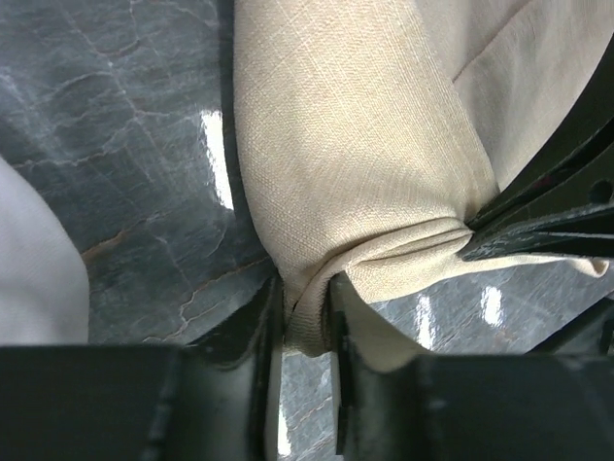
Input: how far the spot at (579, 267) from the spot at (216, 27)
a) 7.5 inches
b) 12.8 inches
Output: b
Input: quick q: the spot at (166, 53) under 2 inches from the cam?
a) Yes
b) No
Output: b
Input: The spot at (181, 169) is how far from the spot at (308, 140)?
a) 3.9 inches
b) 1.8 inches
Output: b
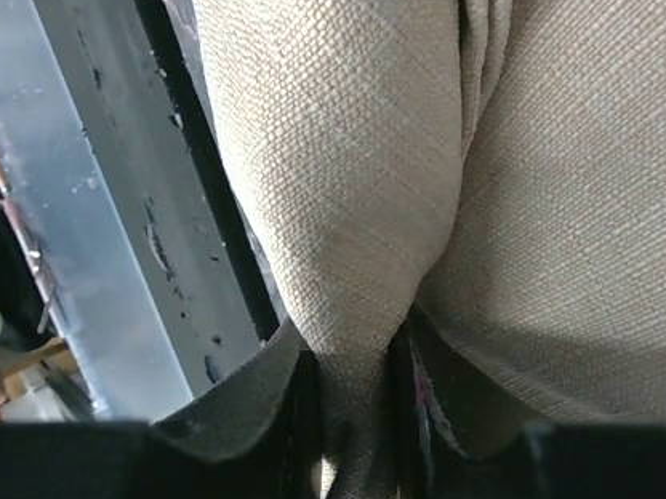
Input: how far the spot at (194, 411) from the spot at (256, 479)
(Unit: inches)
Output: 0.8 inches
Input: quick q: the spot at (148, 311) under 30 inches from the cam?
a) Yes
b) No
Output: a
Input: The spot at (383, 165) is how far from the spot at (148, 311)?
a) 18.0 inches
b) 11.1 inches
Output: b
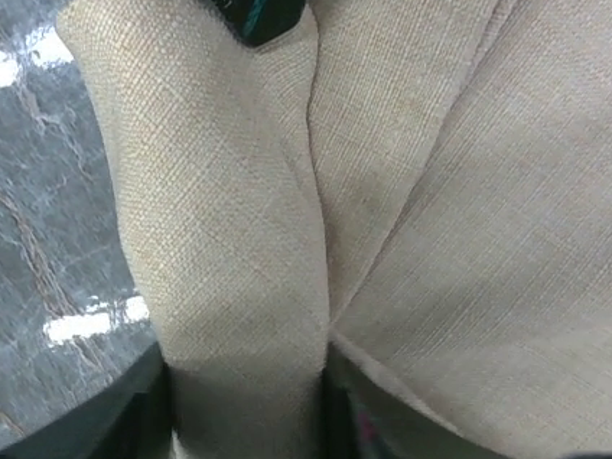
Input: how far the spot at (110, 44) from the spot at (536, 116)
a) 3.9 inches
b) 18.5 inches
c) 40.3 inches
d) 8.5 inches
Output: a
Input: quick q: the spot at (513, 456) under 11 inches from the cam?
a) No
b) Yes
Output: b
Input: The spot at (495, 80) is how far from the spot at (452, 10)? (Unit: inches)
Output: 0.8 inches
